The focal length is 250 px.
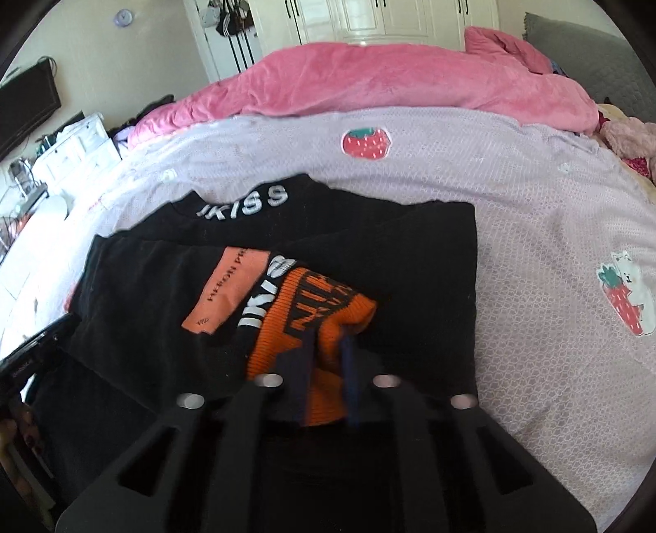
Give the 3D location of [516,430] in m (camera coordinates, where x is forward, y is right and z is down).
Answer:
(0.074, 0.089, 0.077)

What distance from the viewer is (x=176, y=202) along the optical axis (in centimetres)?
23.6

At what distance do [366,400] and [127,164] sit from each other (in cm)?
78.2

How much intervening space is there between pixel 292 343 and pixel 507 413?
11.2 cm

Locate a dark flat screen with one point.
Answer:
(26, 106)

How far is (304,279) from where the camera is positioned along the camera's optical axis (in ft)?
0.438

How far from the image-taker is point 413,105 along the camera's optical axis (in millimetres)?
317

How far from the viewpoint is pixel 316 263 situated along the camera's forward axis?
15.4 cm

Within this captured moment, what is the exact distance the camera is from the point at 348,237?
0.538ft

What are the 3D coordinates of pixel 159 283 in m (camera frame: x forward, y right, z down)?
(0.166, -0.132, 0.013)

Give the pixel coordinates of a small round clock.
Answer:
[122, 16]

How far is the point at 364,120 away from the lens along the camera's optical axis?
0.308 m

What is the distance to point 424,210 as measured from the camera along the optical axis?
16.1 cm

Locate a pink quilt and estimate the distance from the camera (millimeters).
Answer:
(391, 81), 295 millimeters

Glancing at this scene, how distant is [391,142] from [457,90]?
17.9 centimetres

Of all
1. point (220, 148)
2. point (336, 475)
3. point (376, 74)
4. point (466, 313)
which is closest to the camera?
point (336, 475)

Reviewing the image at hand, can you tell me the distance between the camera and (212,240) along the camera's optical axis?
19.4cm

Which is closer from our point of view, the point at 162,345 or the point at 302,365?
the point at 302,365

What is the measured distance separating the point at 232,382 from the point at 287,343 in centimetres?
3.4

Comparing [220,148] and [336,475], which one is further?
[220,148]
